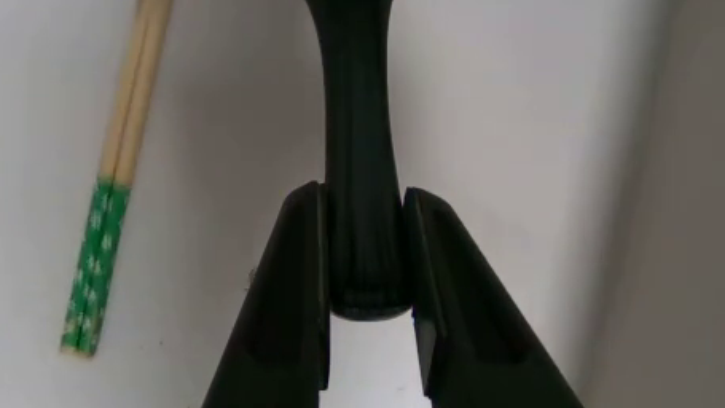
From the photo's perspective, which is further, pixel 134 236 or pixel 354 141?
pixel 134 236

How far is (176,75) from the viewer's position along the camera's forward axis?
0.224m

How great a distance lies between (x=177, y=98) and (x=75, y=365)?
4.87 inches

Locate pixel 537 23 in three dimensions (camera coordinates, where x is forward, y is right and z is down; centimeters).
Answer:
(26.2, 8.5, -8.9)

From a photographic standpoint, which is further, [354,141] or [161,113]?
[161,113]

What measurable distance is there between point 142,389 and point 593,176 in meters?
0.234

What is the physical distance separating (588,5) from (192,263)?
0.229 m

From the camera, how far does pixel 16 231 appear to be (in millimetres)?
207

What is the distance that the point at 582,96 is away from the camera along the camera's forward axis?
0.267m

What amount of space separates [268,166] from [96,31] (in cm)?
9.3

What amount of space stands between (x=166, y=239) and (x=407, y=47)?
142 millimetres

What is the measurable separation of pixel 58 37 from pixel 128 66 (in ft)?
0.105

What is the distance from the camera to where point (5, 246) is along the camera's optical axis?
20.6 cm

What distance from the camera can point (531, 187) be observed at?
25.9 cm

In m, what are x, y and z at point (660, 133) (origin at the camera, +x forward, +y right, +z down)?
(0.238, 0.131, -0.031)

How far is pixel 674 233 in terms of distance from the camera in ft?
0.705

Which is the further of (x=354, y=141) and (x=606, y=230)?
(x=606, y=230)

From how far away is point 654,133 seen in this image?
241 mm

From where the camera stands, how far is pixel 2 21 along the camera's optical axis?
207 mm

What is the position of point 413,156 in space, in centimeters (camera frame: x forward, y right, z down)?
(24.6, 2.3, -2.2)

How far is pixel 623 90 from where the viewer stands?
263 millimetres
